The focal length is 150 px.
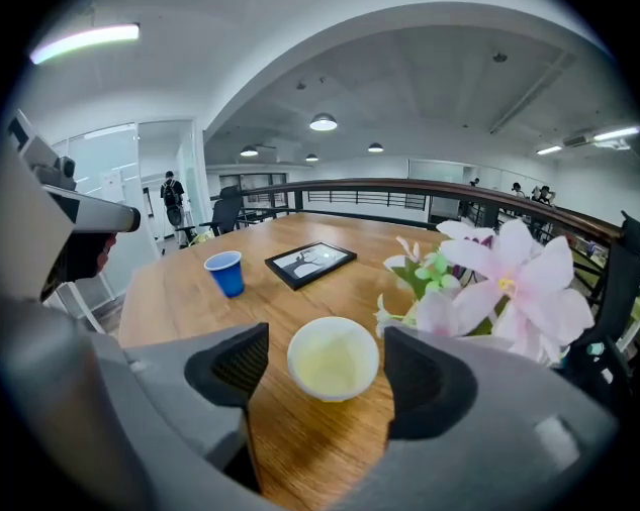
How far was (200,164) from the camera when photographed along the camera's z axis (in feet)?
6.259

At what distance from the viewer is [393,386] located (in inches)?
2.50

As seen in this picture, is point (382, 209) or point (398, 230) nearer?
point (398, 230)

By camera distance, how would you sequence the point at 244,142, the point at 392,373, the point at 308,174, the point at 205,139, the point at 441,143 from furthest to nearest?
1. the point at 308,174
2. the point at 244,142
3. the point at 441,143
4. the point at 205,139
5. the point at 392,373

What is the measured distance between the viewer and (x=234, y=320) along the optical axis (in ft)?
0.767

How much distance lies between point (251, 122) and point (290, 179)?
119.65 inches

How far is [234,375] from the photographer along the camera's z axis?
52mm

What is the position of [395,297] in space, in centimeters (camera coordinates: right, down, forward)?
(14.4, 8.1, 26.9)

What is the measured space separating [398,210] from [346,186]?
16.134 feet

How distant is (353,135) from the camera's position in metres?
4.677

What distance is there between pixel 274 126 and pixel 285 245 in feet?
18.747

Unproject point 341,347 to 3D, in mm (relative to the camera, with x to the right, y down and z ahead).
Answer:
(13, 57, 85)

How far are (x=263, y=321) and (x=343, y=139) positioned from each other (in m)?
6.602

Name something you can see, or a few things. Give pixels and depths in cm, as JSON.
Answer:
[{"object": "yellow cup", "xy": [333, 360], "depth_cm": 8.1}, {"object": "blue cup", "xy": [226, 273], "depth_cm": 25.7}]

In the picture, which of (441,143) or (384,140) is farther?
(384,140)

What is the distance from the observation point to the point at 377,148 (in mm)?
4323

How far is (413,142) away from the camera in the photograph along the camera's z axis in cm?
380.7

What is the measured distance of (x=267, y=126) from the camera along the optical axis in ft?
13.146
